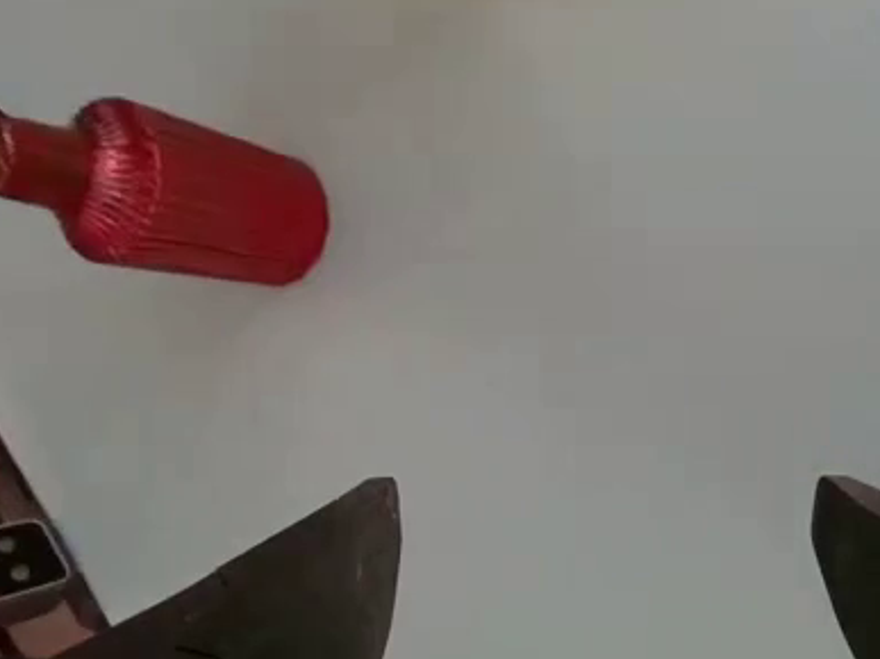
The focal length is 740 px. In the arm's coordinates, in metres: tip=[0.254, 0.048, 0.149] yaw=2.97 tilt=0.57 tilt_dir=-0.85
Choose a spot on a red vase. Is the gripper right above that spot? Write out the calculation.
Red vase: pixel (171, 198)
Spot straight below the gripper: (790, 431)
Offset right in the image ≈ -0.191 m
Offset up in the image ≈ 0.078 m
Image right, in the arm's axes = (cos(yaw), sin(yaw)) = (cos(2.97), sin(2.97)) = (-0.985, 0.171)
Image up, in the arm's axes = (-sin(yaw), cos(yaw)) = (-0.171, -0.985)
Move = offset right × image right + offset up × image up = -0.191 × (-0.985, 0.171) + 0.078 × (-0.171, -0.985) = (0.175, -0.109) m
Goal = tip + move = (0.254, 0.048) + (0.175, -0.109) = (0.429, -0.061) m
Length of the move = √(0.175² + (-0.109)²) = 0.206 m
Lined up (within 0.02 m)? 0.206 ≥ 0.02, so no
